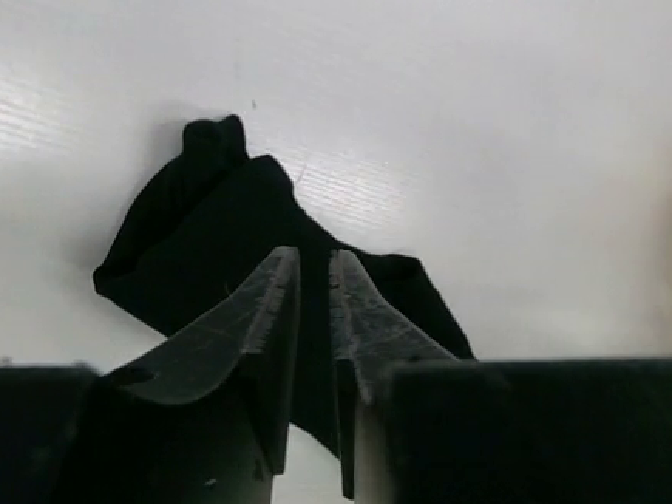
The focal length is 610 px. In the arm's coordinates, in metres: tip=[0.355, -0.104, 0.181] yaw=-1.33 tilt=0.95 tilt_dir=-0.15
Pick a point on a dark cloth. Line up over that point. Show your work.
Dark cloth: pixel (217, 209)
Spot straight below the gripper: (171, 219)
Offset right in the image ≈ 0.020 m
Offset up in the image ≈ 0.004 m
Image right, in the arm's axes = (cos(yaw), sin(yaw)) = (cos(-1.33), sin(-1.33)) = (0.238, -0.971)
Image up, in the arm's axes = (-sin(yaw), cos(yaw)) = (0.971, 0.238)
Move = offset right · image right + offset up · image up = 0.020 · (0.238, -0.971) + 0.004 · (0.971, 0.238) = (0.009, -0.018) m
New position = tip + move = (0.355, -0.104) + (0.009, -0.018) = (0.364, -0.122) m
Distance to move = √(0.009² + (-0.018)²) = 0.02012 m
Already lined up (within 0.02 m)? 0.02012 ≥ 0.02, so no
